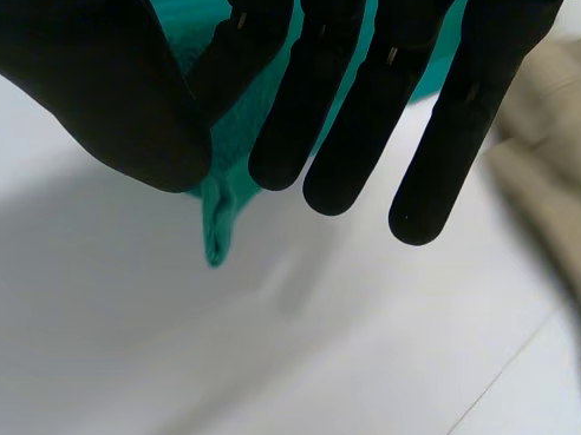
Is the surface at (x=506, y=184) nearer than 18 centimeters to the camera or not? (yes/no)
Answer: no
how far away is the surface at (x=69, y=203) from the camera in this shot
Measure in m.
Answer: about 0.178 meters
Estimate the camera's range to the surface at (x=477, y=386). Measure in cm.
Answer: about 24.3 centimeters
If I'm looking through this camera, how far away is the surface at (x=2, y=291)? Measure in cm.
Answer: about 16.6 centimeters
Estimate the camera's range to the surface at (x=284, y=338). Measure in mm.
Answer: about 206 millimeters
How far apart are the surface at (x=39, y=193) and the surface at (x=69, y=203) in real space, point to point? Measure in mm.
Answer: about 12 millimeters
